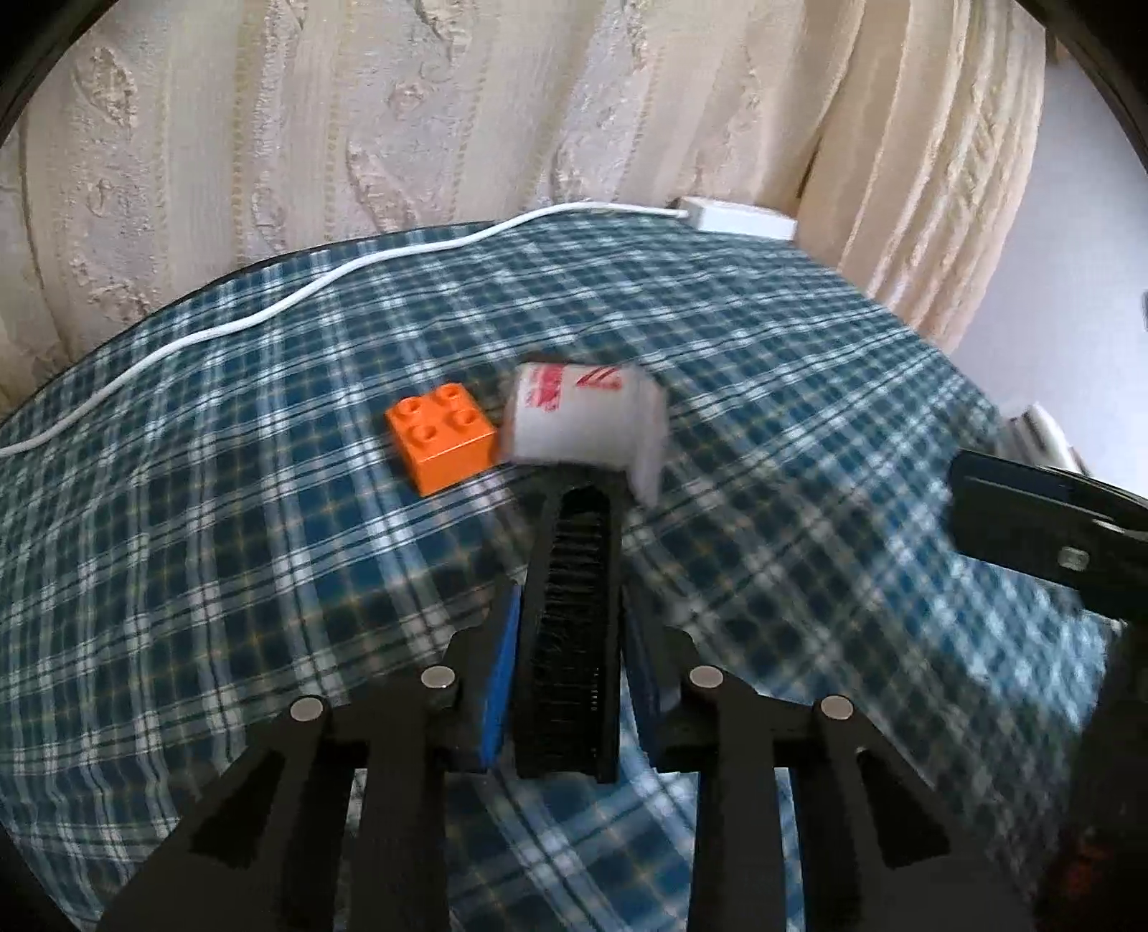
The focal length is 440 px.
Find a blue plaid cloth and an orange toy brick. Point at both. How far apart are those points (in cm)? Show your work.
Blue plaid cloth: at (221, 548), depth ~ 12.3 cm
Orange toy brick: at (444, 438), depth ~ 14.5 cm
Difference across the image ~ 9.4 cm
Depth difference = 14.5 - 12.3 = 2.2 cm
Total distance = sqrt(difference across the image**2 + depth difference**2) = sqrt(9.4**2 + 2.2**2) = 9.7 cm
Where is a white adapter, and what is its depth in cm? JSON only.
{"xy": [707, 215], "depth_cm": 38.8}
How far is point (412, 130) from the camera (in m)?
0.232
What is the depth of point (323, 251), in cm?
26.2
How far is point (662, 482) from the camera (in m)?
0.168
